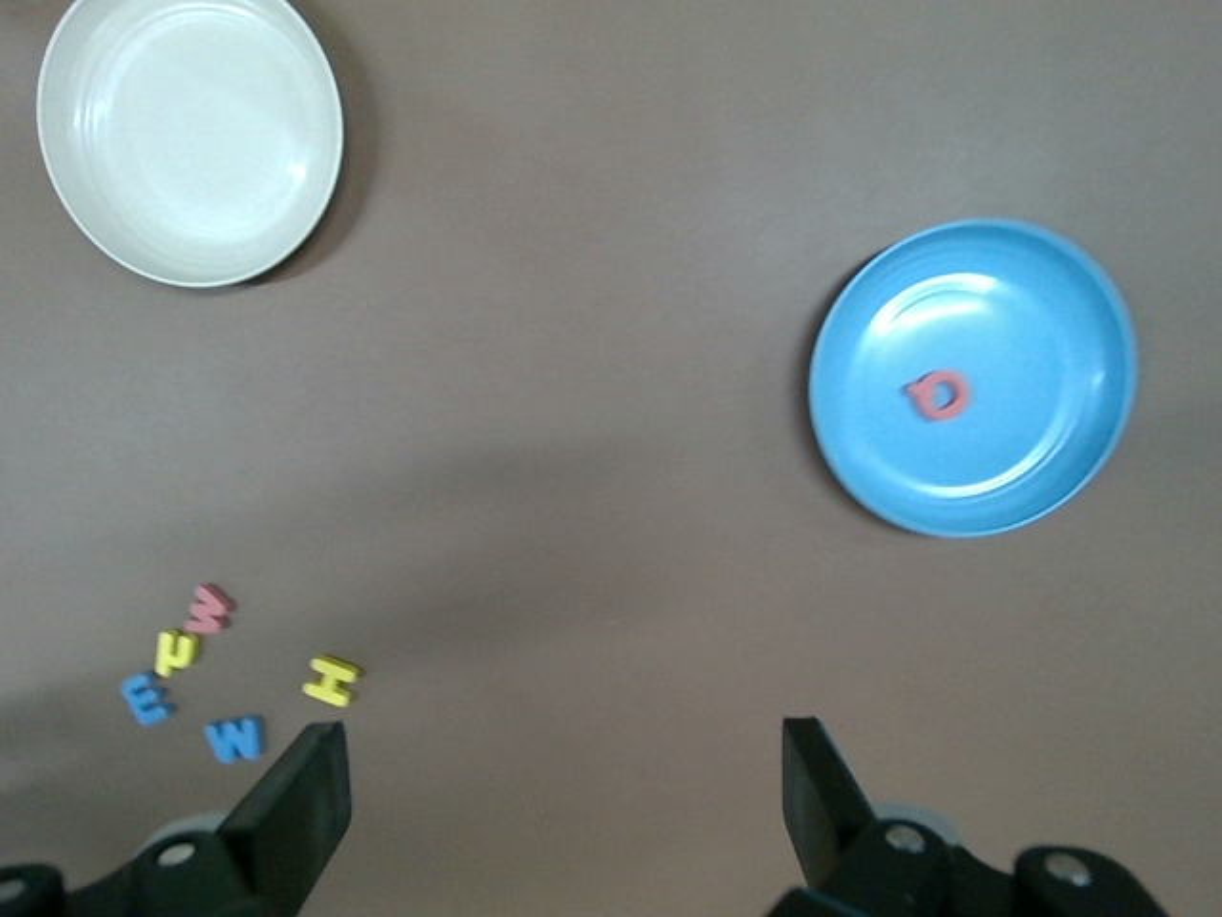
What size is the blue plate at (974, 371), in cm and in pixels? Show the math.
True size: about 19.9 cm
Edges: (810, 378), (1135, 378)
Size in pixels = 1135 - 810 = 325 px
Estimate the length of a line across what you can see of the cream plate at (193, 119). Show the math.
True size: about 20.1 cm
Edges: (41, 143), (342, 143)
Size in pixels = 342 - 41 = 301 px
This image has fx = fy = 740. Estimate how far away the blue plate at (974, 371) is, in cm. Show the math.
Distance = focal length * true size / size in pixels = 740 * 19.9 / 325 = 45.3 cm
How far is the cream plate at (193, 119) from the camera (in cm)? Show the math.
Distance = focal length * true size / size in pixels = 740 * 20.1 / 301 = 49.4 cm
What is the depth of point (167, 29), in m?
0.475
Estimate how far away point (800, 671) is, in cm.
51.9
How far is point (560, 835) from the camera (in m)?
0.549
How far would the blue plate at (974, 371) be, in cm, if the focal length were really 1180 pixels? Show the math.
Distance = focal length * true size / size in pixels = 1180 * 19.9 / 325 = 72.3 cm
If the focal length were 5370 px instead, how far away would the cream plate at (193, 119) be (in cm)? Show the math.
Distance = focal length * true size / size in pixels = 5370 * 20.1 / 301 = 358.6 cm
